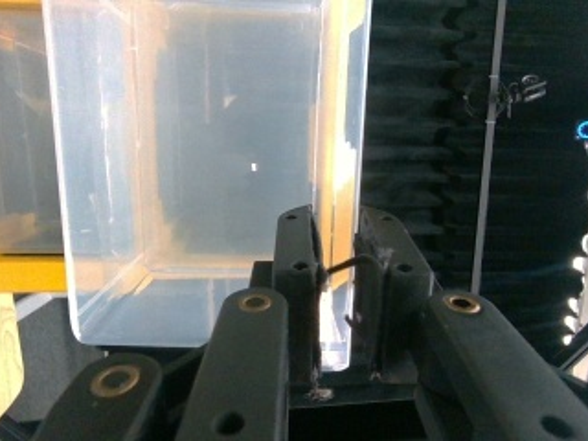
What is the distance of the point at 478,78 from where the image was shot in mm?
2155

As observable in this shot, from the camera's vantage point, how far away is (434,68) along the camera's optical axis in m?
2.113

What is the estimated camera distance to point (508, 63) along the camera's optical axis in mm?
2181

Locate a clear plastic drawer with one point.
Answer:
(190, 166)

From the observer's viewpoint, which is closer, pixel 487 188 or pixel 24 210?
pixel 24 210

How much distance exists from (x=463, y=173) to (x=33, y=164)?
2362 millimetres

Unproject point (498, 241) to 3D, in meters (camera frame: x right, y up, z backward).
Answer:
(1.235, -0.128, -2.394)

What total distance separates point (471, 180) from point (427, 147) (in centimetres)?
33.9

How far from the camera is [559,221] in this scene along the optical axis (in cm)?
240.9

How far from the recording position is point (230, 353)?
2.37 inches

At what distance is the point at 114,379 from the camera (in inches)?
2.38

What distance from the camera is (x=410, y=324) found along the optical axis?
0.082 metres

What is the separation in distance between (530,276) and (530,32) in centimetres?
142.3

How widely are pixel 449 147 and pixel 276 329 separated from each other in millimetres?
2372

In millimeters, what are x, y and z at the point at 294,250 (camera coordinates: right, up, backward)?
(0, -7, -89)

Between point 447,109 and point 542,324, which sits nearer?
point 447,109

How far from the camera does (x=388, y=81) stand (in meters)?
2.089
